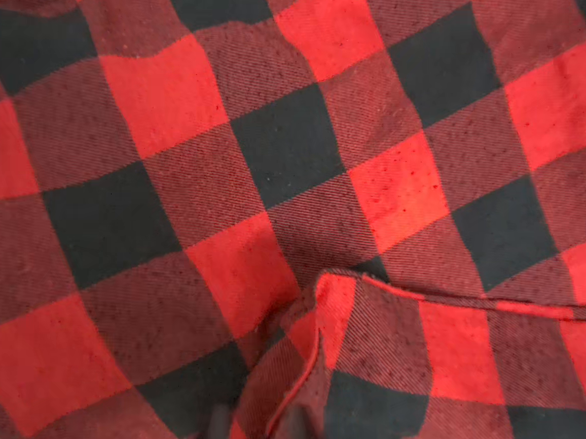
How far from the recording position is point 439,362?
0.494 feet

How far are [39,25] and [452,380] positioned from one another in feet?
0.704

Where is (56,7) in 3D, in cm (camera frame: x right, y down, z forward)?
(-9.7, -8.0, 13.2)

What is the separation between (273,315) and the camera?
0.480 ft

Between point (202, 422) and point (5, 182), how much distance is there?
0.120m

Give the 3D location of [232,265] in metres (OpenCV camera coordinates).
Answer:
(-0.027, 0.018, 0.144)

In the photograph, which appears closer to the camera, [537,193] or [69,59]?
[69,59]

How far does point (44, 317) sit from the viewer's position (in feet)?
0.406

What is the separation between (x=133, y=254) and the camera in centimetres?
13.2

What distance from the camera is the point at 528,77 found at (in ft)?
0.543

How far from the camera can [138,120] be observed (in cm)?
12.9

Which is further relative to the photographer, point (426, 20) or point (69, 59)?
point (426, 20)

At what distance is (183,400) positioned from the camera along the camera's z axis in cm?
14.0

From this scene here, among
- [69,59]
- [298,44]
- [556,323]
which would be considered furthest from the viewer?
[556,323]

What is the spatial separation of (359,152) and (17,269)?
0.146 m

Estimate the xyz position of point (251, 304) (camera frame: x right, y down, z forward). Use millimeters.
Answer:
(-19, 35, 146)

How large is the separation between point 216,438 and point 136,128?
0.348ft

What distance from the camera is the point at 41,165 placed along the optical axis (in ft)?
0.404

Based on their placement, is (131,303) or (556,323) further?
(556,323)

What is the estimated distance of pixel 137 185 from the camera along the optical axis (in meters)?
0.131

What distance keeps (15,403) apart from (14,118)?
104mm

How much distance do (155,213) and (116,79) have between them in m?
0.051

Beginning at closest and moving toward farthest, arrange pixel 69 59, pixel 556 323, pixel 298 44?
1. pixel 69 59
2. pixel 298 44
3. pixel 556 323
